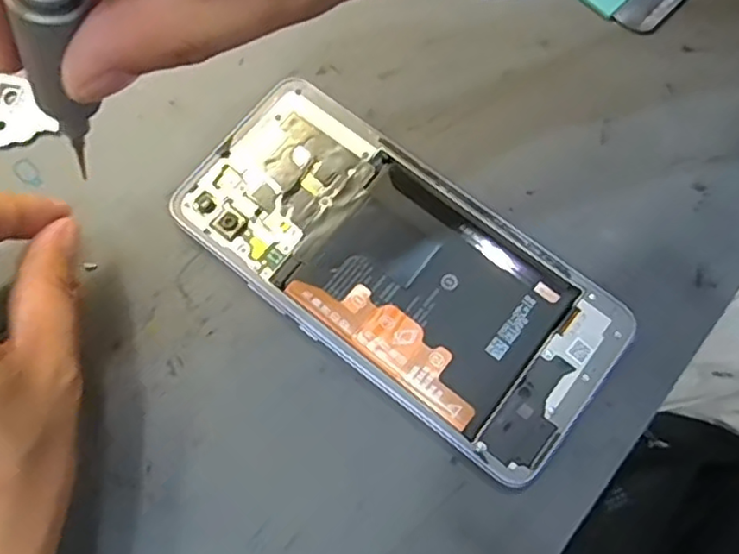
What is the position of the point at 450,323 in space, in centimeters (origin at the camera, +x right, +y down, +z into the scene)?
(2.8, 1.6, 21.5)

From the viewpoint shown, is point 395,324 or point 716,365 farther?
point 716,365

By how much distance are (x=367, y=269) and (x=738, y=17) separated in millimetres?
185

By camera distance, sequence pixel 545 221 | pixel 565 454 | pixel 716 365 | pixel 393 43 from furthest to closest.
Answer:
pixel 716 365 > pixel 393 43 > pixel 545 221 > pixel 565 454

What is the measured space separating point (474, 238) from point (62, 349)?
134 mm

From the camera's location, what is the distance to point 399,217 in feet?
0.742

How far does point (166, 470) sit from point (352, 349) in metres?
0.074

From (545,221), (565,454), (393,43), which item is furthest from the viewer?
(393,43)

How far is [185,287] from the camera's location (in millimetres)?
234

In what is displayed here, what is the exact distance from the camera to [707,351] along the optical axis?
0.486 meters

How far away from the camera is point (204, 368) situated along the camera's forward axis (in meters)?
0.225

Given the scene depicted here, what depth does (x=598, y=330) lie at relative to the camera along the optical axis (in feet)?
0.689

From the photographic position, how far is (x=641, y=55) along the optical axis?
0.810 feet

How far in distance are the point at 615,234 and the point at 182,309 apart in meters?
0.160

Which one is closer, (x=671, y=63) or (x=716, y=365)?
(x=671, y=63)

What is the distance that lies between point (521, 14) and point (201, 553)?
0.766 ft

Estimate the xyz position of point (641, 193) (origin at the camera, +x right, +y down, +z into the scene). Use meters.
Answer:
(0.102, -0.031, 0.230)

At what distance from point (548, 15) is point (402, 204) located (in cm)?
10.5

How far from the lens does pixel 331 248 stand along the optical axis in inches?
8.85

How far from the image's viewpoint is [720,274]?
219mm

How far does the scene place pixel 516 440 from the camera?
0.203 meters

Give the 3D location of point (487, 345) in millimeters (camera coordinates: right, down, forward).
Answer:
(40, 23, 212)

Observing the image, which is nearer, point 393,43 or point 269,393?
point 269,393
